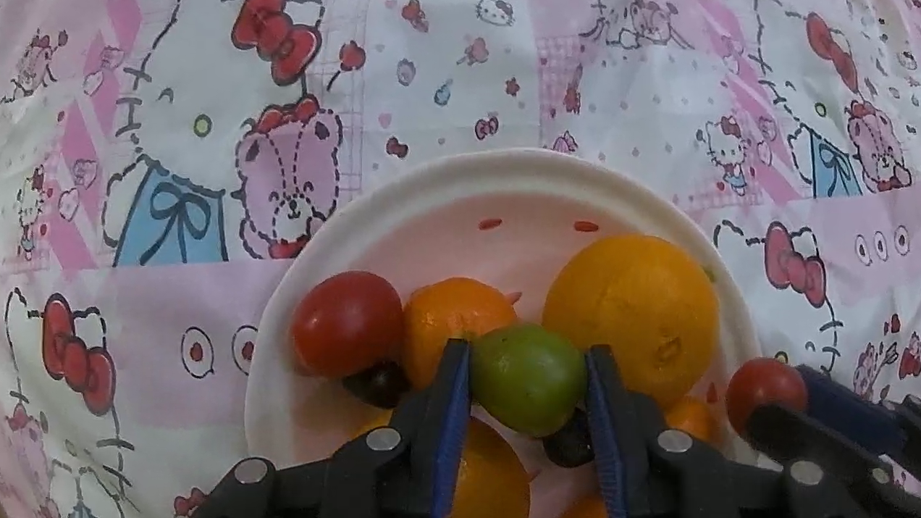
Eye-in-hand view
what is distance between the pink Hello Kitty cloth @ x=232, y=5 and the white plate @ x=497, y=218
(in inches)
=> 6.1 inches
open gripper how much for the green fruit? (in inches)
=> 1.2 inches
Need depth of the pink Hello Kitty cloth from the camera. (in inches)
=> 5.8 inches
